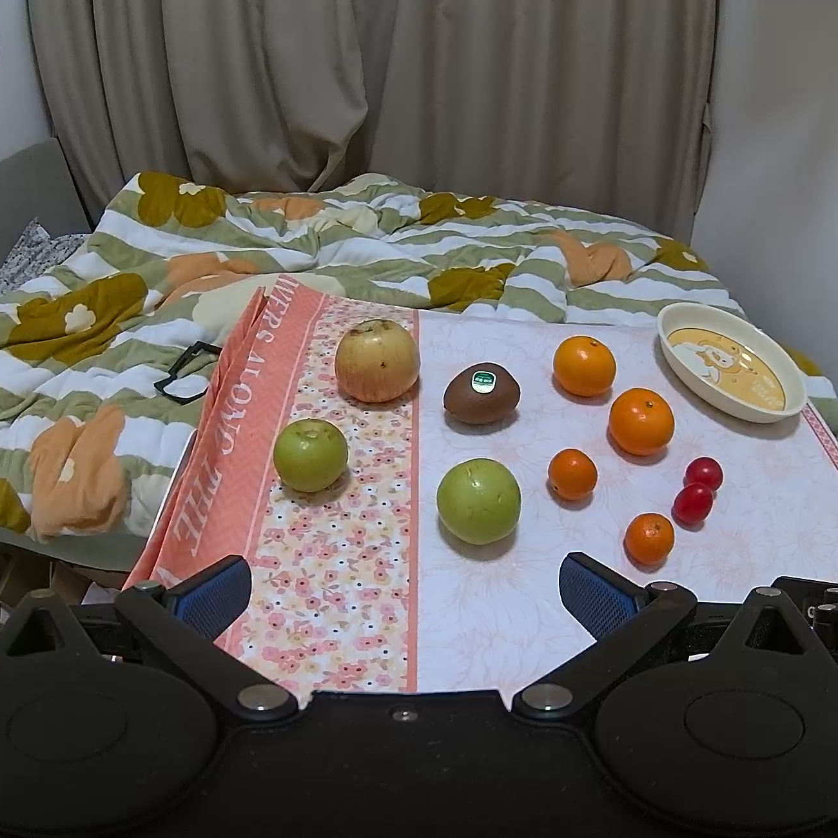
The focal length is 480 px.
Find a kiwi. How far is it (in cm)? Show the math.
Position in the image: (482, 394)
Edges: (457, 420), (506, 370)
Apparent span = √((506 − 457)² + (420 − 370)²) = 70 px
Actual span ≈ 5.8 cm
Depth = focal length × actual span ÷ apparent span = 480 × 5.8 ÷ 70 = 39.8 cm
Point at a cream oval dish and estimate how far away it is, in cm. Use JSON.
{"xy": [719, 353], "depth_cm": 49.0}
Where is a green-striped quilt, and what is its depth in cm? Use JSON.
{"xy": [35, 426], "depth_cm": 66.1}
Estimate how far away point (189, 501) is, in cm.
30.6
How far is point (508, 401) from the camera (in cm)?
38.4
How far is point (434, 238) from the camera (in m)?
1.080
